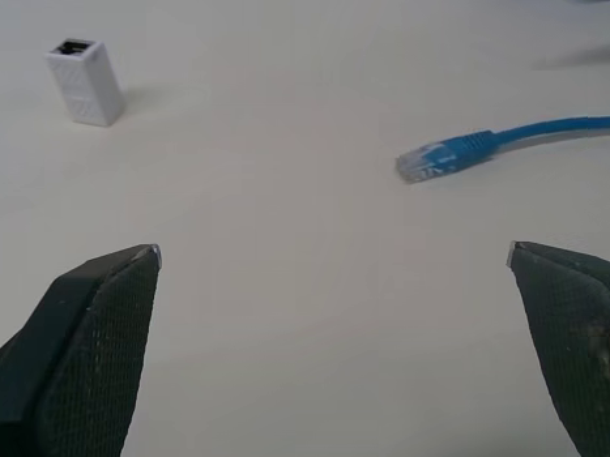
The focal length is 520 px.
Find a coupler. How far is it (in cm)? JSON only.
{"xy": [86, 80], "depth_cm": 21.9}
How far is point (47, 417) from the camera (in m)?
0.059
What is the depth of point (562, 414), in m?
0.082
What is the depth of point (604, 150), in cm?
20.8
